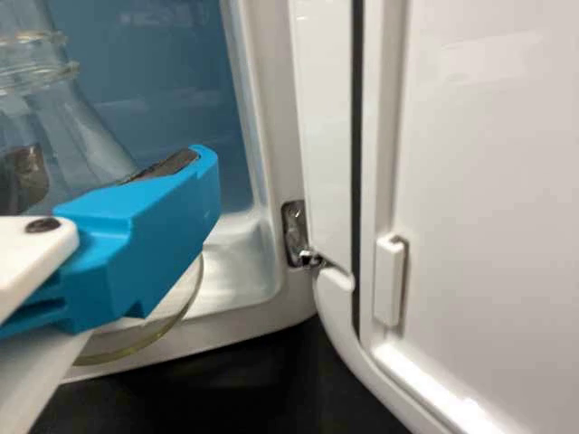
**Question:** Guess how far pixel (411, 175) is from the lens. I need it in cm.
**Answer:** 10.9

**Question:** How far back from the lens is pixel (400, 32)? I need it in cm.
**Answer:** 9.3

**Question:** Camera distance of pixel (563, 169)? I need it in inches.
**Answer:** 3.1

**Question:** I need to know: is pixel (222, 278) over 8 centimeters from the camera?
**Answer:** yes

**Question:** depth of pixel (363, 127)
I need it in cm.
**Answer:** 11.0

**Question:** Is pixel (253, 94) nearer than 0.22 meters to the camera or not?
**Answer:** yes

